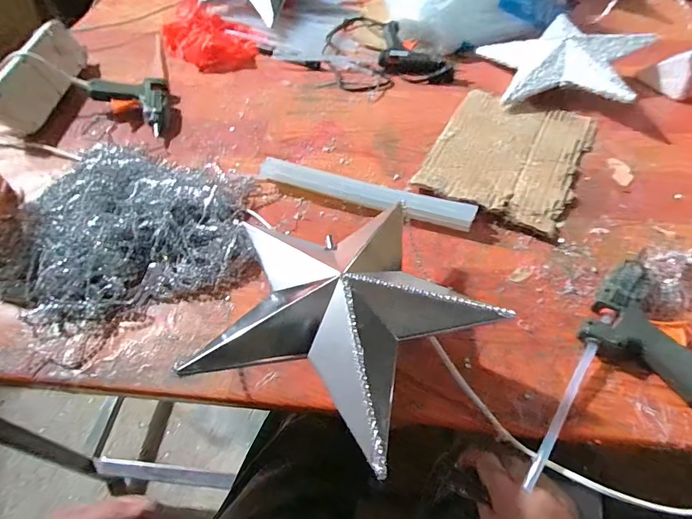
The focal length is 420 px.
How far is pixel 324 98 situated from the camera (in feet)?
2.286

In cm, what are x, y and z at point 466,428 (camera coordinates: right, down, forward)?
(10.3, 14.4, 35.9)

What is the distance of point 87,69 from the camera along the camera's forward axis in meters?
0.825

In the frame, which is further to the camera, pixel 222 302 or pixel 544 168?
pixel 544 168

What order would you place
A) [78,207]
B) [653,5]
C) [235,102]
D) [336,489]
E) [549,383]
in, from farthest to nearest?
[653,5] → [235,102] → [336,489] → [78,207] → [549,383]

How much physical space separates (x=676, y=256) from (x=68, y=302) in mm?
652

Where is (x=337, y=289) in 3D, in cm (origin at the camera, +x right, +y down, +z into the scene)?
(-0.7, 2.3, 32.6)

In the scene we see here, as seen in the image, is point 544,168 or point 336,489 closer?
point 544,168

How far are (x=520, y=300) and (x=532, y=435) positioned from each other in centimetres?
13.7

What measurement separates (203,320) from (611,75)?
2.125ft

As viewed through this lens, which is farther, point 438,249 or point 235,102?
point 235,102

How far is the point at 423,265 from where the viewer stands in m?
0.459

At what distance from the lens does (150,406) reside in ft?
4.075

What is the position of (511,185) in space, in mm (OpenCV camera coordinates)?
(209, -94, 531)

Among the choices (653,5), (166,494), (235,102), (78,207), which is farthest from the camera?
(166,494)

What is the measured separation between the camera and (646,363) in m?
0.372

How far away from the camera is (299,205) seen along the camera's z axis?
0.540m

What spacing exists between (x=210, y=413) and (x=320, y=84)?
91.3 centimetres

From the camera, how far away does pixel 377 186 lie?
21.51 inches

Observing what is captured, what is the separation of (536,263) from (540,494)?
22.7 centimetres

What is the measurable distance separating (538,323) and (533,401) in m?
0.082

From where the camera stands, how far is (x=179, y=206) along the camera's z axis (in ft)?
1.644

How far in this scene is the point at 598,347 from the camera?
0.384 m
